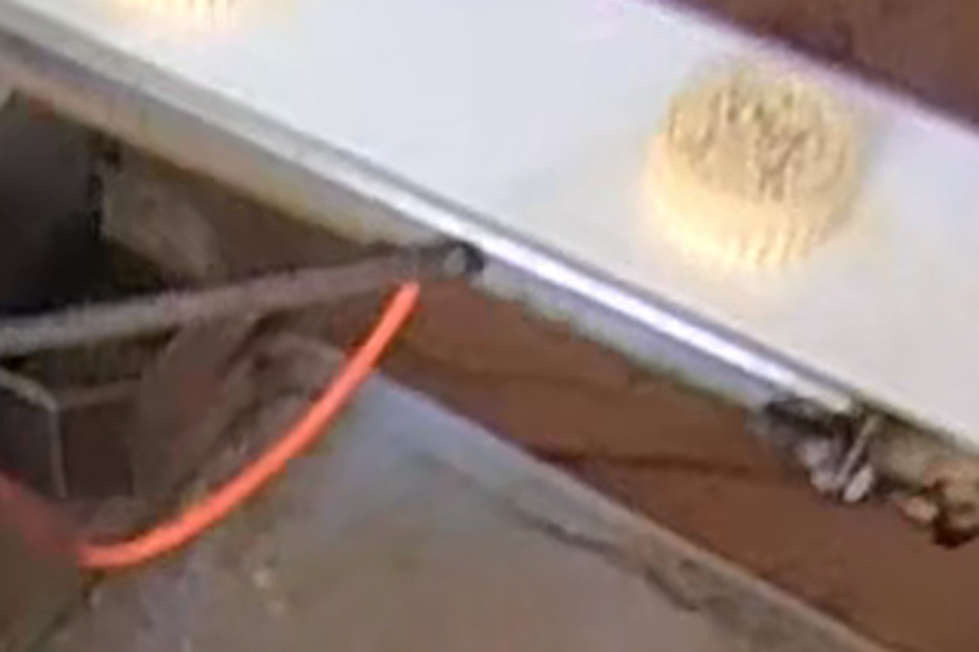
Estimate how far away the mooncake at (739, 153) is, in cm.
75.0
